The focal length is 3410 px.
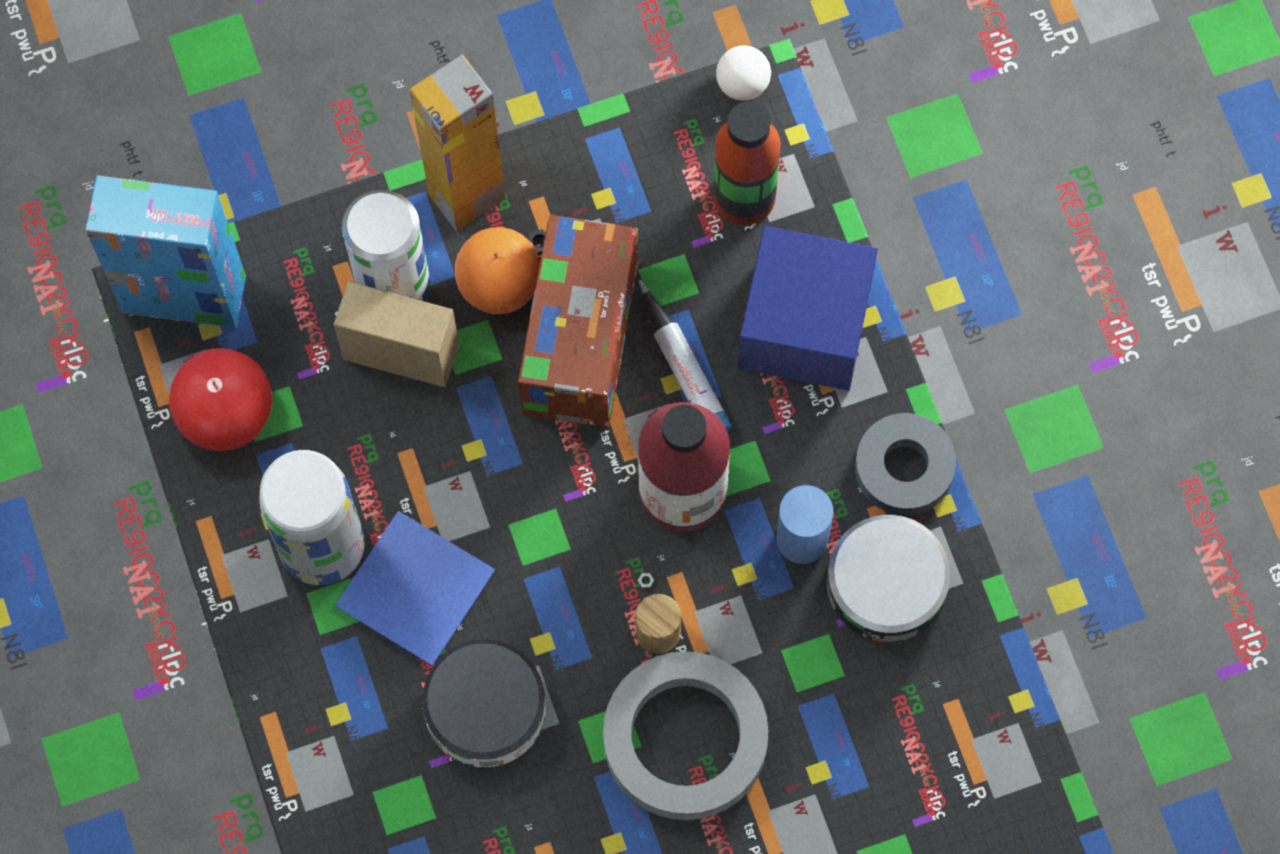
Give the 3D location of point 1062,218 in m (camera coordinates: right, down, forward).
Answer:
(0.417, -0.206, 3.363)

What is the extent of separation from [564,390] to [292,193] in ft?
3.473

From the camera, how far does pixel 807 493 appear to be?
7.730 feet

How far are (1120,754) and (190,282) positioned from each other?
1192 mm

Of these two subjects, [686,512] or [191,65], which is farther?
[191,65]

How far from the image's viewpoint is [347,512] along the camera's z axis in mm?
2304

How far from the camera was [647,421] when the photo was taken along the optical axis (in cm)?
233.5

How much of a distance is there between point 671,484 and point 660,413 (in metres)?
0.050

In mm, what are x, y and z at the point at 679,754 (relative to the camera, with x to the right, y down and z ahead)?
(28, 228, 2375)

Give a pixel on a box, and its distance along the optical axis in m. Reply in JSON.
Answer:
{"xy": [396, 334], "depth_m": 2.386}

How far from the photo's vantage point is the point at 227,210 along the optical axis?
132.72 inches

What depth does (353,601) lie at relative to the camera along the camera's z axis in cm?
240.7

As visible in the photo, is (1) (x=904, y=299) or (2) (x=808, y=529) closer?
(2) (x=808, y=529)

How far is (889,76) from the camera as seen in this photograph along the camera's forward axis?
340.9 centimetres

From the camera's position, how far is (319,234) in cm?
249.2

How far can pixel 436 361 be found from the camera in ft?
7.879

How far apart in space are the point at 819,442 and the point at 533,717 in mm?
293
